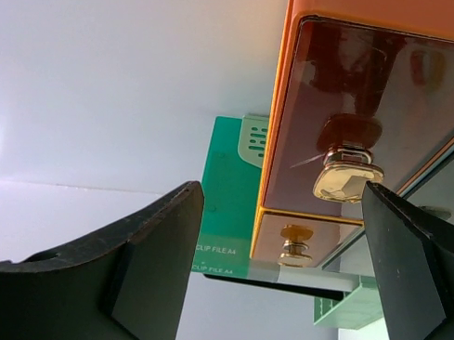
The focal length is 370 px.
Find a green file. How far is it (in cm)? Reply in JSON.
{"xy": [221, 222], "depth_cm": 50.5}
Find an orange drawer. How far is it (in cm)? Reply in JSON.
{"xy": [406, 92], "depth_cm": 12.2}
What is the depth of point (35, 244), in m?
0.91
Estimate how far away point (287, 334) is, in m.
0.88
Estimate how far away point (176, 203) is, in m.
0.12
